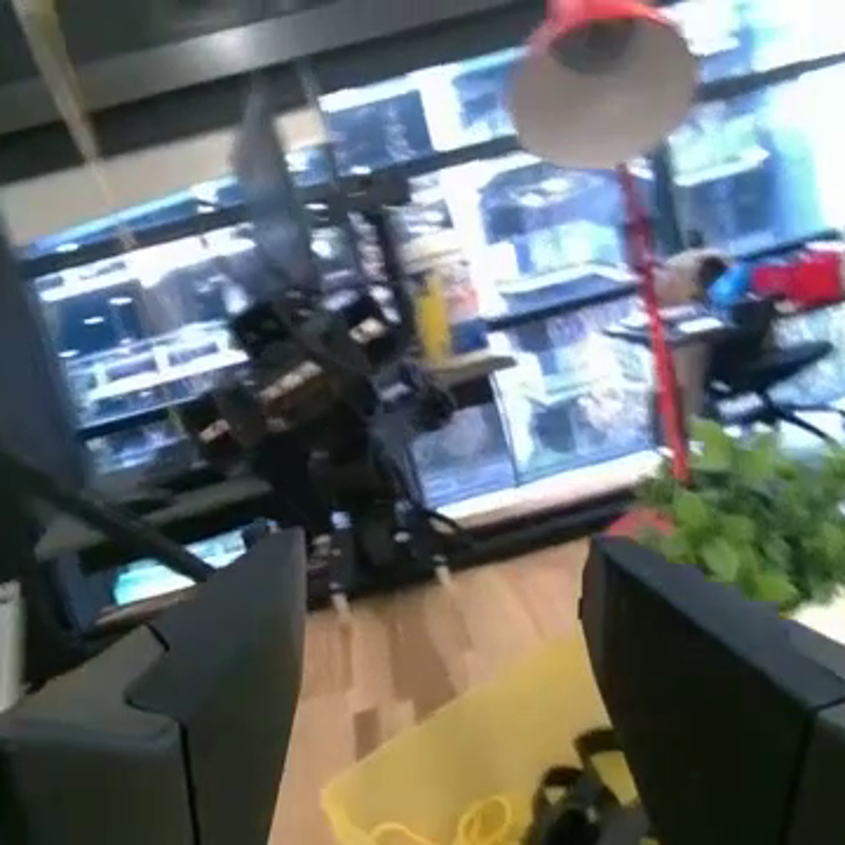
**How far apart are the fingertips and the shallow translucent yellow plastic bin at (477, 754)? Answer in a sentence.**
The separation between the fingertips and the shallow translucent yellow plastic bin measures 14.0 inches.

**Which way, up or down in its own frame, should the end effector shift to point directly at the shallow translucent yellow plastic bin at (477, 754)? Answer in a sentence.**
In the gripper's own frame, pointing straight at the shallow translucent yellow plastic bin at (477, 754) requires the gripper to move down.

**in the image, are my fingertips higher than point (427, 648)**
Yes.

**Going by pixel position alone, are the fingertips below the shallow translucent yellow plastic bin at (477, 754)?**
No.

